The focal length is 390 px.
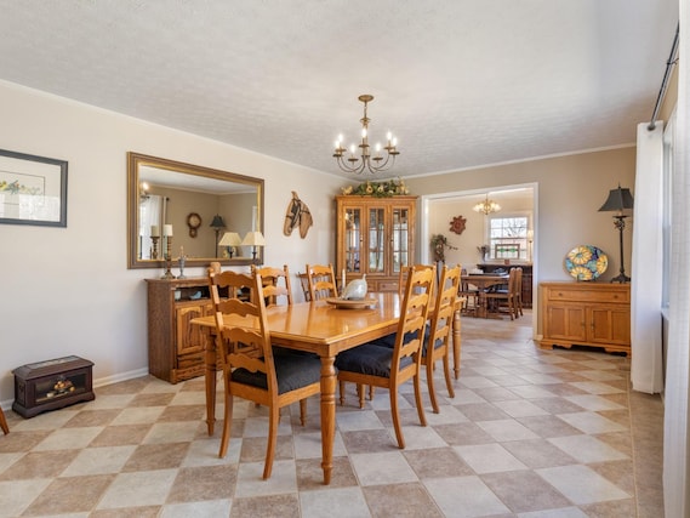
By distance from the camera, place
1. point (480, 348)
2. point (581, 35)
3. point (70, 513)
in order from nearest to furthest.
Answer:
1. point (70, 513)
2. point (581, 35)
3. point (480, 348)

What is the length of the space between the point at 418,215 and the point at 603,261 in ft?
7.95

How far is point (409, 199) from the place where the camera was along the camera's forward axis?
574cm

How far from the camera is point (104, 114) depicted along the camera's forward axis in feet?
10.6

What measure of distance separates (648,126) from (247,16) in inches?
125

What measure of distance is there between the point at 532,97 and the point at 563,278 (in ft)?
8.90

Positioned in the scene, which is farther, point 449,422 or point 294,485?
point 449,422

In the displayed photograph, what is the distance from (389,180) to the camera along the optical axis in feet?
20.3

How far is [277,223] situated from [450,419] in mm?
3191

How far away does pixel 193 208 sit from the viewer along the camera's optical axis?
3990mm

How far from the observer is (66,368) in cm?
276

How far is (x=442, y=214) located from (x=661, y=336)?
21.9 ft

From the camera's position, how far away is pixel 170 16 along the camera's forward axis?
2.00m

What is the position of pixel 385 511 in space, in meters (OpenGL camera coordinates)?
(0.17, -1.10, -1.71)

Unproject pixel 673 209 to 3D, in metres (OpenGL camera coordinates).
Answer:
(1.07, 0.16, -1.31)

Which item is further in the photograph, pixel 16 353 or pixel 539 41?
pixel 16 353

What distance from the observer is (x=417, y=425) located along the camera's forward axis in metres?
2.57

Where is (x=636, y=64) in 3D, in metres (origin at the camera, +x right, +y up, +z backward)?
(1.90, 1.27, -2.62)

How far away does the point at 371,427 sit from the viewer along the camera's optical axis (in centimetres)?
253

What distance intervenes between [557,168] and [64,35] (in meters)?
5.08

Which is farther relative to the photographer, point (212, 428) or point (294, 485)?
point (212, 428)

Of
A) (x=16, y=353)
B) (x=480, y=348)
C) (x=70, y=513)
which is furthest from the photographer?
(x=480, y=348)

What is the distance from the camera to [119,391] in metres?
3.13
